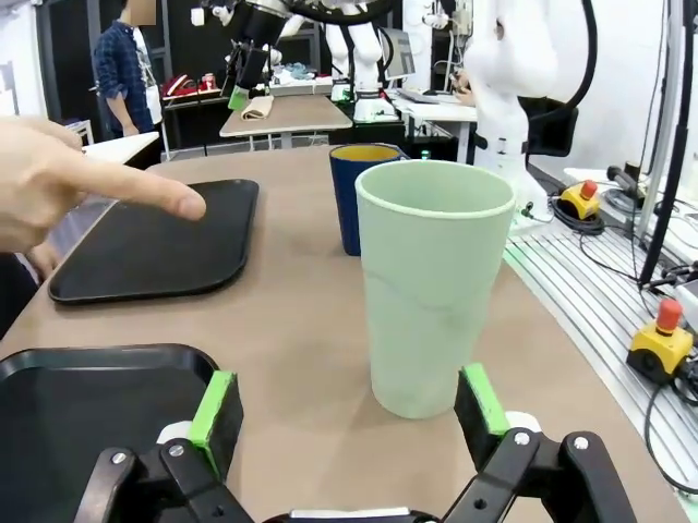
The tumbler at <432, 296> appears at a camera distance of 7.8 in.
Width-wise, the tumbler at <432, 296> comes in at 2.8 in.
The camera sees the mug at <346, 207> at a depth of 16.9 in.
